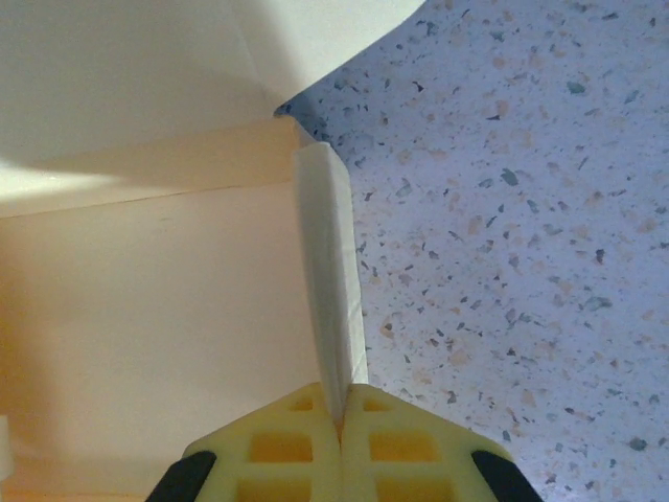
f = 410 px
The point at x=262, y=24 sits 11.5 centimetres from the camera.
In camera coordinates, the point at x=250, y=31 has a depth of 11.6 centimetres.
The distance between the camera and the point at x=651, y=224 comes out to 9.9 centimetres.
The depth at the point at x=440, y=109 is 10.9 centimetres.
